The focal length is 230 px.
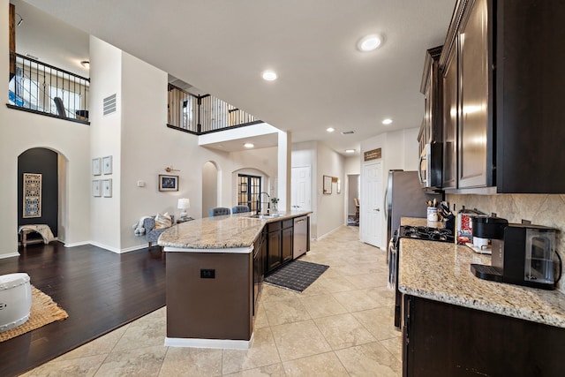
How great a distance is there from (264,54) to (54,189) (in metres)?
7.04

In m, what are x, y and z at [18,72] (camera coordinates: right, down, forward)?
(-6.49, -2.84, 5.62)

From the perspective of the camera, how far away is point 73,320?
2291mm

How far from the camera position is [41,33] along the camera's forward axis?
549 centimetres

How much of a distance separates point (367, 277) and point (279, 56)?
3205 millimetres

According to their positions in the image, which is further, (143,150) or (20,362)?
(143,150)

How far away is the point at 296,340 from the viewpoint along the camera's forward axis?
203 centimetres

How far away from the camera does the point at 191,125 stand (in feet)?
22.1

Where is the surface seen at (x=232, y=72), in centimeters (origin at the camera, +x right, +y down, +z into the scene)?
(-52, -121, 240)

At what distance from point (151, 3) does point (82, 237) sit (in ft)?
19.7

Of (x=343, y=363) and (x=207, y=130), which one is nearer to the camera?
(x=343, y=363)

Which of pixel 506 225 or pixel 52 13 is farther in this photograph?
pixel 52 13

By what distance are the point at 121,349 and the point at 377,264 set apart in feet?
12.4

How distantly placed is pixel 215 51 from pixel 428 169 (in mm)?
1987

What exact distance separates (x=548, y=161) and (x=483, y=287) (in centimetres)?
58

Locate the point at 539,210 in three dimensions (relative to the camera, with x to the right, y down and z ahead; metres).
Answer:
(1.25, 0.11, 1.11)

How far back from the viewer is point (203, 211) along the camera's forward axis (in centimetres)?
751

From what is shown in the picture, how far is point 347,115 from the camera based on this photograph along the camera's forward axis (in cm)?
382

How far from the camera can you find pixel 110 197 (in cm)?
495

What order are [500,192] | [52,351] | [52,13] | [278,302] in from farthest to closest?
1. [278,302]
2. [52,351]
3. [52,13]
4. [500,192]

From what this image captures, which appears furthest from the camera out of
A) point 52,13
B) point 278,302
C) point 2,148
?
point 2,148

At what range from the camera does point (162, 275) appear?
3518 mm

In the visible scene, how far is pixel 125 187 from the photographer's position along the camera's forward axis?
190 inches
